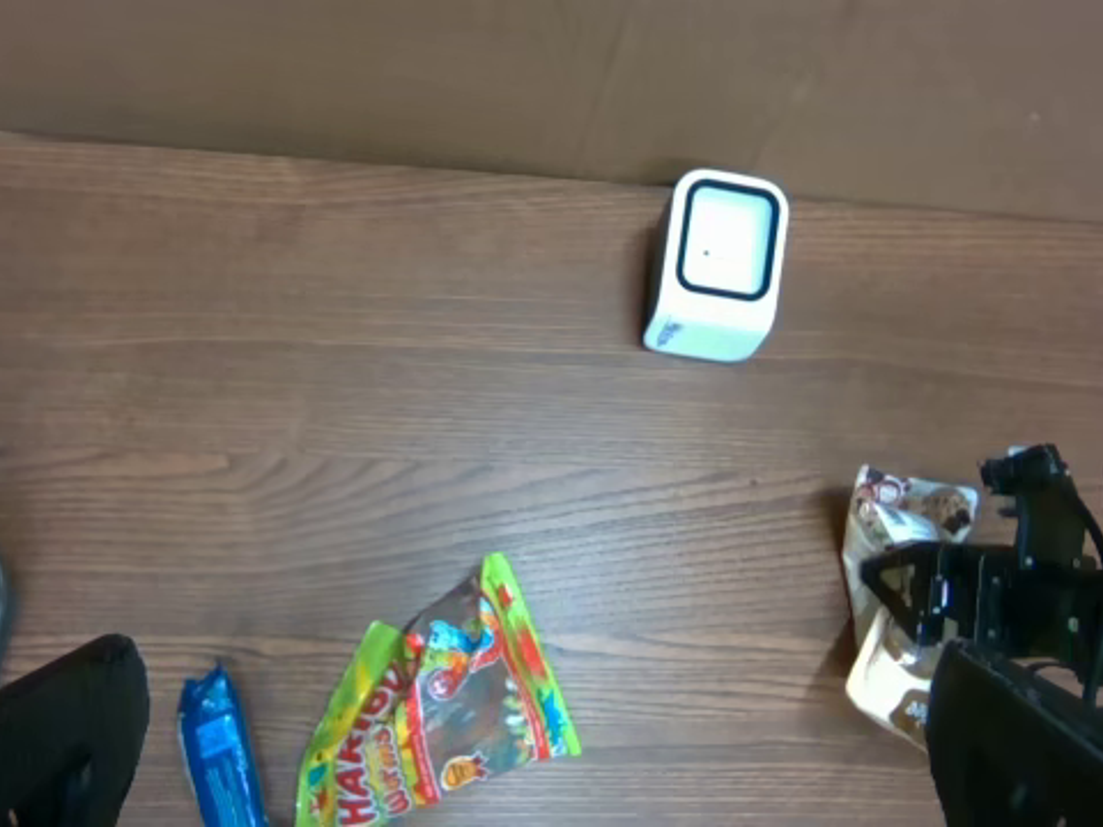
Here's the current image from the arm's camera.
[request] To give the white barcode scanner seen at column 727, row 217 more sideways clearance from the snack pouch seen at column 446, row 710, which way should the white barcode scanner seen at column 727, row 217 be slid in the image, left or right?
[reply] right
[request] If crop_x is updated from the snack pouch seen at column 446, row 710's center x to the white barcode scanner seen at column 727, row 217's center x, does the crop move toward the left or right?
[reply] right
